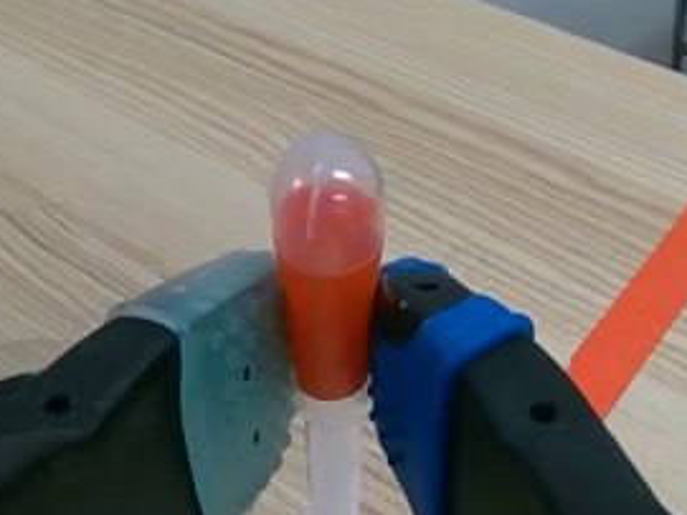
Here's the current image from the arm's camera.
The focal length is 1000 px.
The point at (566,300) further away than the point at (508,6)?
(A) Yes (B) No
(B) No

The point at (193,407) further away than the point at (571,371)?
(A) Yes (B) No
(B) No

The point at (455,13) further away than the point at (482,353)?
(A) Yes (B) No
(A) Yes

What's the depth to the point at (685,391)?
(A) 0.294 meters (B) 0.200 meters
(A) 0.294 meters

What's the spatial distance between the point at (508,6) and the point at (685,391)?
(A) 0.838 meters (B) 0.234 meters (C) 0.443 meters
(A) 0.838 meters

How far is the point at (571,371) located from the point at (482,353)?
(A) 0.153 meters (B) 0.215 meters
(B) 0.215 meters

